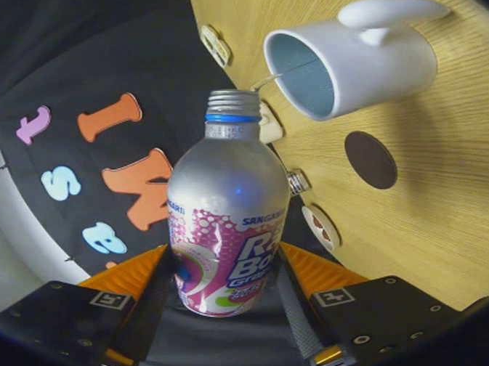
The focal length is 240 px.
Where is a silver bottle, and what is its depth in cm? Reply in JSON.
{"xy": [227, 184], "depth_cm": 9.7}
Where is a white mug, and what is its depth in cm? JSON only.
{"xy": [362, 59], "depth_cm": 7.2}
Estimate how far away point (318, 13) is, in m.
0.18
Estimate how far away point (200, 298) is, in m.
0.12
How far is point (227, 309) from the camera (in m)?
0.12
